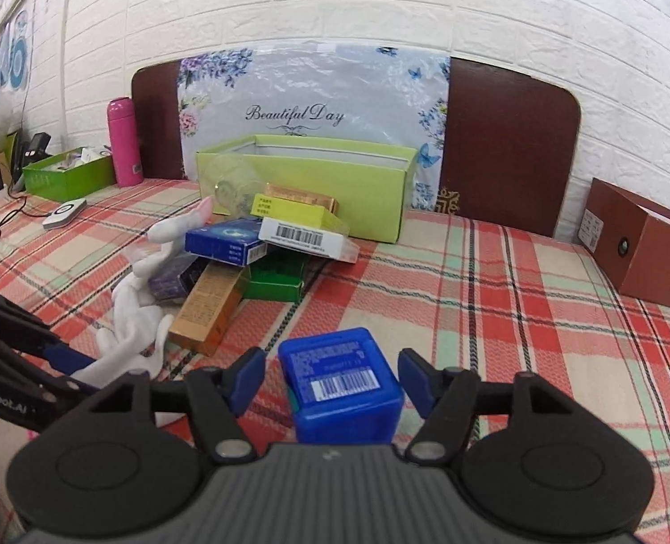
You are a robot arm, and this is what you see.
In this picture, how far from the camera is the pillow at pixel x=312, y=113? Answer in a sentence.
I'd say 18.8 inches.
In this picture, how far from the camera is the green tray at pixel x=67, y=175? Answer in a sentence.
I'd say 18.7 inches.
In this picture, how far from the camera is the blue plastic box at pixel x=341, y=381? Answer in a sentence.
I'd say 5.5 inches.
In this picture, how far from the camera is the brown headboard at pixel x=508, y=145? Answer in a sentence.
I'd say 16.2 inches.
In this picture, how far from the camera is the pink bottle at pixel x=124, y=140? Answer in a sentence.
I'd say 21.5 inches.
